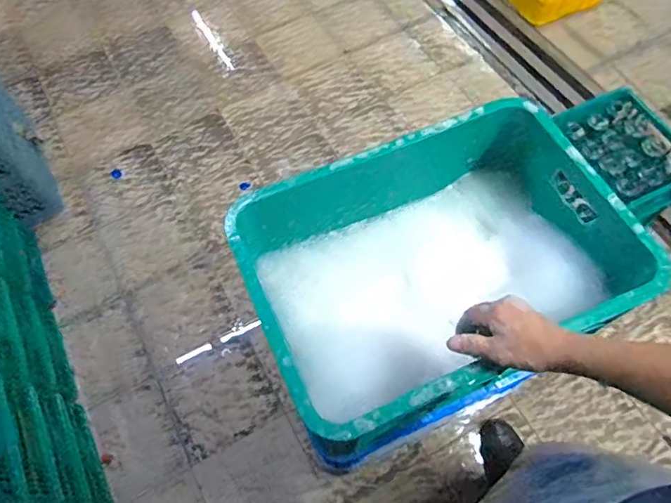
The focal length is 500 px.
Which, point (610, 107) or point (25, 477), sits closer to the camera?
point (25, 477)

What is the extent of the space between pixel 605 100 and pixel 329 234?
3.475ft

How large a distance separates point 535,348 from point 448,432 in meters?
0.921

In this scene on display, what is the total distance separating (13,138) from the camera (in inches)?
66.05

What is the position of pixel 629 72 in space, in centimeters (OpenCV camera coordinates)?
(119.3, -72.8, 205.5)

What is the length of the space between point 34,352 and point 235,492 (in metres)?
0.677

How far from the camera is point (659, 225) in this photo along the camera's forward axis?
1739mm

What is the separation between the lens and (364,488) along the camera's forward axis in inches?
51.96

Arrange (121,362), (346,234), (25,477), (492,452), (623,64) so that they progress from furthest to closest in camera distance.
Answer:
(623,64)
(121,362)
(492,452)
(25,477)
(346,234)

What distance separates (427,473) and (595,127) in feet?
3.526

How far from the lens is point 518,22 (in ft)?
7.277

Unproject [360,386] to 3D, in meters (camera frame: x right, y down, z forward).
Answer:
(0.036, 0.201, 0.739)

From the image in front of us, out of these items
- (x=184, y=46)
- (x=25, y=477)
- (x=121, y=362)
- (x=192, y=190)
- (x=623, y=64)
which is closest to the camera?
(x=25, y=477)

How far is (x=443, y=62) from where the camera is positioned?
7.000 feet

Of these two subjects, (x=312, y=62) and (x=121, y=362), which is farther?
(x=312, y=62)

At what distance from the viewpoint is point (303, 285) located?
81.8 cm

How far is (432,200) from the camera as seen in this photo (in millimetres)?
930

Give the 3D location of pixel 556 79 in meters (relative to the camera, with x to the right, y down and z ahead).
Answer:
(0.925, -0.723, 2.106)

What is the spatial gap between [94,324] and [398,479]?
1.038 metres

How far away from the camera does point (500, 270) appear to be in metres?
0.841

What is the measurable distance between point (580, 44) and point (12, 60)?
2500 mm

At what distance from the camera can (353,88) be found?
6.723 feet

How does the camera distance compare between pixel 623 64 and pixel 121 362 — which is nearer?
pixel 121 362
